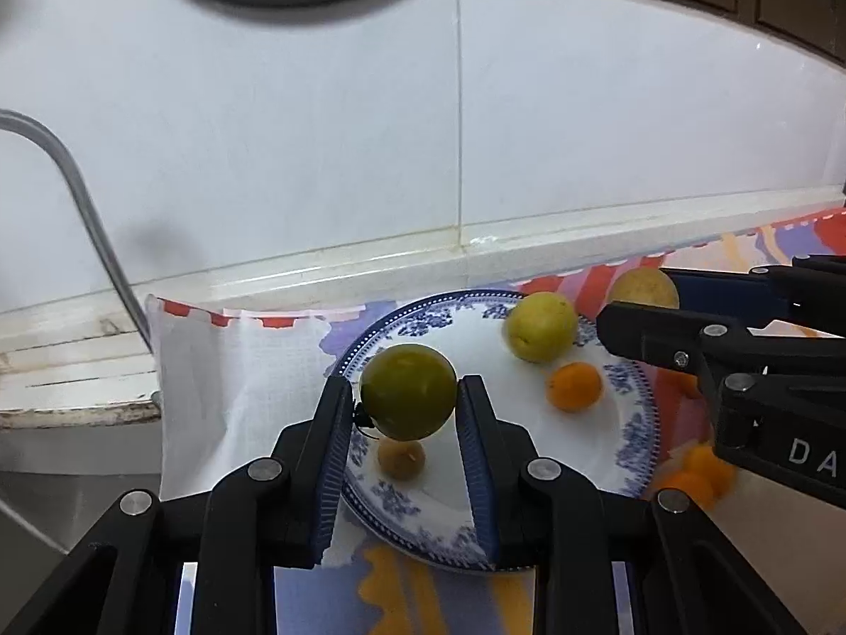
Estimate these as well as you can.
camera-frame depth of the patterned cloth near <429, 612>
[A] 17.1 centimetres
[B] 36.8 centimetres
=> A
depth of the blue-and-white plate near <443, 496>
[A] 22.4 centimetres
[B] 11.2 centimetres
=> A
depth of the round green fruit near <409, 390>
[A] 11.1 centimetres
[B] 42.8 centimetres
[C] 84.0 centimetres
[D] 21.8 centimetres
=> A
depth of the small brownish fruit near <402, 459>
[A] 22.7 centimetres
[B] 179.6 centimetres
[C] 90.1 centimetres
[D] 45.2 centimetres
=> A
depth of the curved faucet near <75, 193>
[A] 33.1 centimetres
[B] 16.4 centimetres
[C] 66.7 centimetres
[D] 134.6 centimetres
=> B
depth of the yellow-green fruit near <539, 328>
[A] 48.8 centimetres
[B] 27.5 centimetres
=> B
